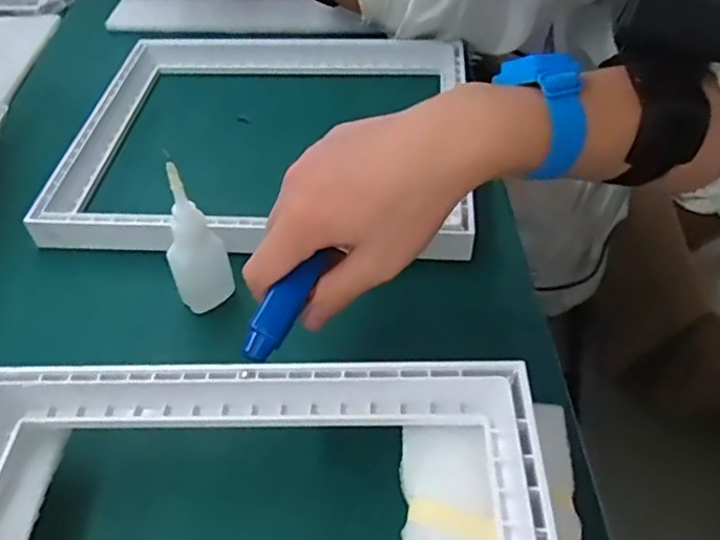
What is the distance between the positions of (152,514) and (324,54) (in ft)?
1.45

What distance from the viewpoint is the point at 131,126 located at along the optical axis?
57.0 centimetres

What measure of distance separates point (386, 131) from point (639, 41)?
0.418ft

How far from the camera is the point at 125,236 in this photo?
470 millimetres

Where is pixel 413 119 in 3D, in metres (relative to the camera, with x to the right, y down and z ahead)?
(0.027, -0.076, 0.326)

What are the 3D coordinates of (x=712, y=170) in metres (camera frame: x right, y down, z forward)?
(0.190, -0.054, 0.350)

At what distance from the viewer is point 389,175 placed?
12.50 inches

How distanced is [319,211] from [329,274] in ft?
0.12

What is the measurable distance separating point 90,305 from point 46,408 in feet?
0.47

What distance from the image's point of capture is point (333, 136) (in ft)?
1.16

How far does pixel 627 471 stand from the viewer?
3.638 ft

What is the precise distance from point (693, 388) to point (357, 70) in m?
0.78

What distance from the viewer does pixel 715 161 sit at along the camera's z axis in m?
0.34

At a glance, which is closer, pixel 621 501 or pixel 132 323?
pixel 132 323

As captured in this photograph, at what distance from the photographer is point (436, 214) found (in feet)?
1.06

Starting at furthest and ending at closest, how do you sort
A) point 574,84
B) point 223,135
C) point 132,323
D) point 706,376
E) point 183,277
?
point 706,376
point 223,135
point 132,323
point 183,277
point 574,84

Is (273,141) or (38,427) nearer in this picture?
(38,427)

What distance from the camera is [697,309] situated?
96.0 cm

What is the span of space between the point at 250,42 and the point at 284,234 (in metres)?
0.36

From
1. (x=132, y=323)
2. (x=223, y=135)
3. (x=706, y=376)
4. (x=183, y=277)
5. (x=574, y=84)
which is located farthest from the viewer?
(x=706, y=376)

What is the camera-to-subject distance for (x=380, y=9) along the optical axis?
23.83 inches

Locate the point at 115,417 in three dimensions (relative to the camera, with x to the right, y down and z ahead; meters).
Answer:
(-0.124, 0.075, 0.329)

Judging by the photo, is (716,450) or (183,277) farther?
(716,450)
